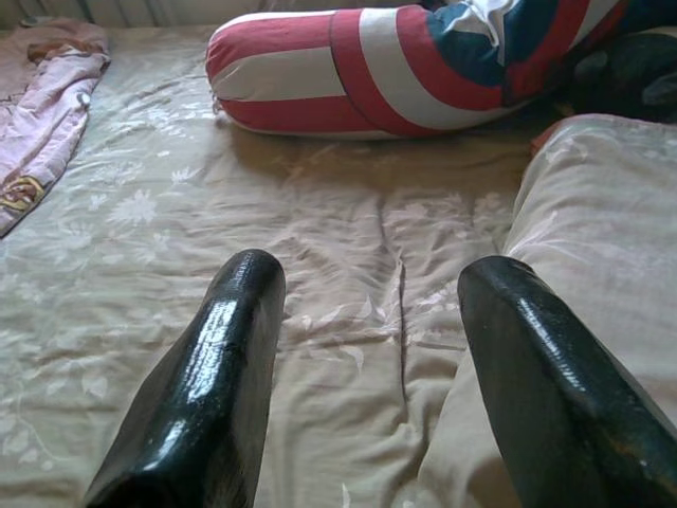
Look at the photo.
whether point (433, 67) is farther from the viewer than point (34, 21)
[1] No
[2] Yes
[1] No
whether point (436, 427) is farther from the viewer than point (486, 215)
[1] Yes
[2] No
[2] No
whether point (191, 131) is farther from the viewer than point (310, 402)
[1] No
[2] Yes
[2] Yes
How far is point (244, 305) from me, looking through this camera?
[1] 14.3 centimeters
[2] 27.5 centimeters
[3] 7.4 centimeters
[3] 7.4 centimeters
